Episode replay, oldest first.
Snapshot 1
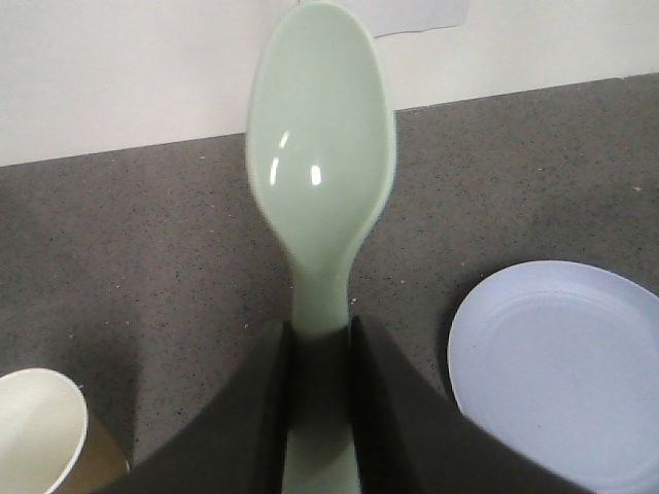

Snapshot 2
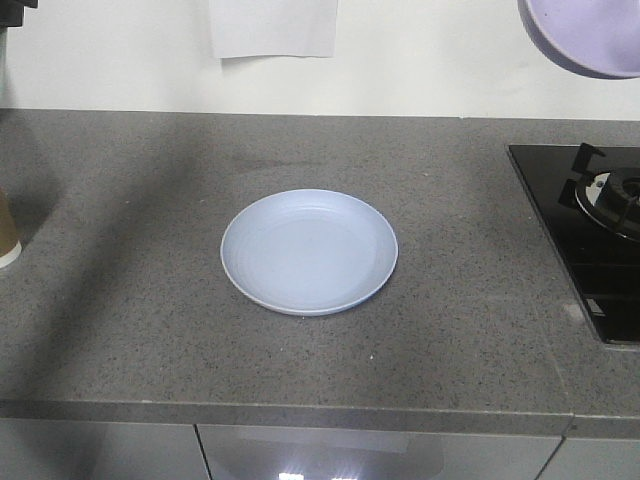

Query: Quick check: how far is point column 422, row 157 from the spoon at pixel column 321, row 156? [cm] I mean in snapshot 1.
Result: roughly 51.2 centimeters
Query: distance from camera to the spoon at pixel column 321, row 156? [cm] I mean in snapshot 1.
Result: It's roughly 13.5 centimeters from the lens.
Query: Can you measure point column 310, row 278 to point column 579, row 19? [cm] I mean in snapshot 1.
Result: ~65.7 centimeters
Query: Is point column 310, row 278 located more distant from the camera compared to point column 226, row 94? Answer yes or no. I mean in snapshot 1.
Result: no
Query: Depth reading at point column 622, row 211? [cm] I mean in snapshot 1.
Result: Estimated at 56.5 centimeters.
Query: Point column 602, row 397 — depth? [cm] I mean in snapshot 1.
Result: Roughly 43.3 centimeters.
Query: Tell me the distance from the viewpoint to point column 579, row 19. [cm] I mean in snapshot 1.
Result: About 62.4 centimeters from the camera.
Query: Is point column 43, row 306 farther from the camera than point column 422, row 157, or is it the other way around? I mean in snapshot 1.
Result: It would be point column 422, row 157.
